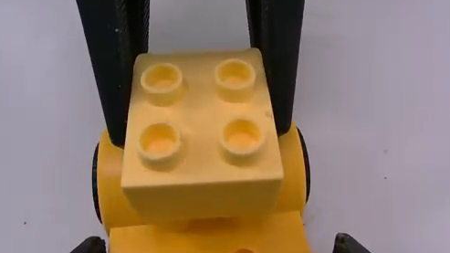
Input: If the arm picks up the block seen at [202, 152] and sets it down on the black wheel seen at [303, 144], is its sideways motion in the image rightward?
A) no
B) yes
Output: B) yes
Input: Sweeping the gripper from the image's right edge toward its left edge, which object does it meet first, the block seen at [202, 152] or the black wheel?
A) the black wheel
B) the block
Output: A) the black wheel
